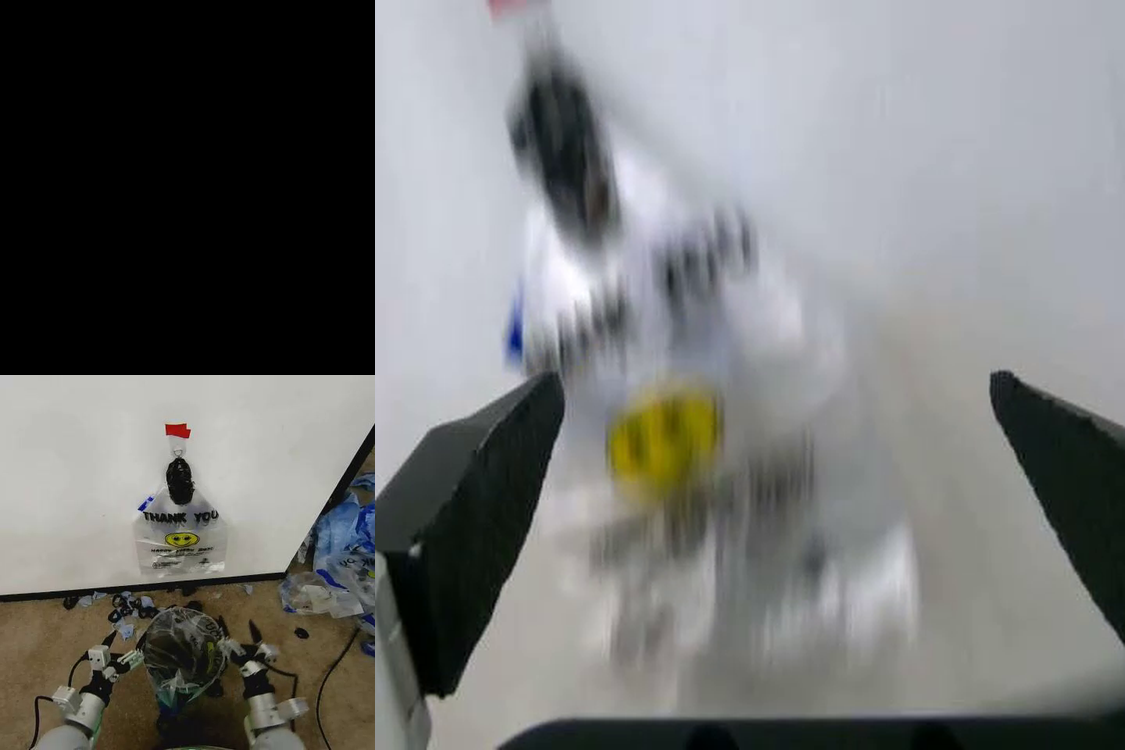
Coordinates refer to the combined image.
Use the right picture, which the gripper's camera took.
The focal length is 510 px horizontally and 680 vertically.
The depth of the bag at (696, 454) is 41.0 cm.
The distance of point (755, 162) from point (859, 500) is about 21.9 cm.
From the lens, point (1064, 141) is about 38.9 cm away.
